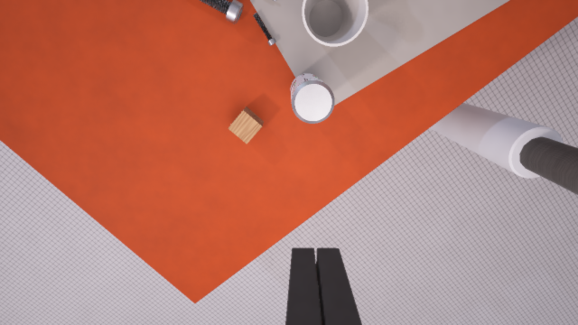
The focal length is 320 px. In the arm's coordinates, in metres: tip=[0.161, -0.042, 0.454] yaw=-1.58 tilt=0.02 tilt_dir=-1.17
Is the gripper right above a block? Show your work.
Block: pixel (246, 125)
Spot straight below the gripper: (293, 107)
Gap right in the image ≈ -0.074 m
Gap up in the image ≈ -0.022 m
Image right, in the arm's axes = (cos(yaw), sin(yaw)) = (cos(-1.58), sin(-1.58)) = (-0.009, -1.000)
Image up, in the arm's axes = (-sin(yaw), cos(yaw)) = (1.000, -0.009)
Move = gap right × image right + gap up × image up = -0.074 × (-0.009, -1.000) + (-0.022) × (1.000, -0.009) = (-0.021, 0.074) m
New position = tip + move = (0.161, -0.042) + (-0.021, 0.074) = (0.140, 0.032) m
Distance to move = √((-0.021)² + 0.074²) = 0.077 m
Lined up (within 0.02 m)? 0.077 ≥ 0.02, so no
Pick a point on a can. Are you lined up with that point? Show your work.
Can: pixel (311, 98)
Spot straight below the gripper: (293, 107)
Gap right in the image ≈ 0.018 m
Gap up in the image ≈ 0.032 m
Image right, in the arm's axes = (cos(yaw), sin(yaw)) = (cos(-1.58), sin(-1.58)) = (-0.009, -1.000)
Image up, in the arm's axes = (-sin(yaw), cos(yaw)) = (1.000, -0.009)
Move = gap right × image right + gap up × image up = 0.018 × (-0.009, -1.000) + 0.032 × (1.000, -0.009) = (0.032, -0.018) m
New position = tip + move = (0.161, -0.042) + (0.032, -0.018) = (0.193, -0.060) m
Distance to move = √(0.032² + (-0.018)²) = 0.037 m
Lined up (within 0.02 m)? 0.037 ≥ 0.02, so no
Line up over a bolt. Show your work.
Bolt: pixel (265, 30)
Spot straight below the gripper: (293, 107)
Gap right in the image ≈ -0.044 m
Gap up in the image ≈ 0.116 m
Image right, in the arm's axes = (cos(yaw), sin(yaw)) = (cos(-1.58), sin(-1.58)) = (-0.009, -1.000)
Image up, in the arm's axes = (-sin(yaw), cos(yaw)) = (1.000, -0.009)
Move = gap right × image right + gap up × image up = -0.044 × (-0.009, -1.000) + 0.116 × (1.000, -0.009) = (0.116, 0.043) m
New position = tip + move = (0.161, -0.042) + (0.116, 0.043) = (0.277, 0.001) m
Distance to move = √(0.116² + 0.043²) = 0.124 m
Lined up already (within 0.02 m)? 0.124 ≥ 0.02, so no
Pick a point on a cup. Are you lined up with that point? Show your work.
Cup: pixel (334, 20)
Spot straight below the gripper: (293, 107)
Gap right in the image ≈ 0.060 m
Gap up in the image ≈ 0.131 m
Image right, in the arm's axes = (cos(yaw), sin(yaw)) = (cos(-1.58), sin(-1.58)) = (-0.009, -1.000)
Image up, in the arm's axes = (-sin(yaw), cos(yaw)) = (1.000, -0.009)
Move = gap right × image right + gap up × image up = 0.060 × (-0.009, -1.000) + 0.131 × (1.000, -0.009) = (0.130, -0.061) m
New position = tip + move = (0.161, -0.042) + (0.130, -0.061) = (0.291, -0.103) m
Distance to move = √(0.130² + (-0.061)²) = 0.144 m
Lined up (within 0.02 m)? 0.144 ≥ 0.02, so no
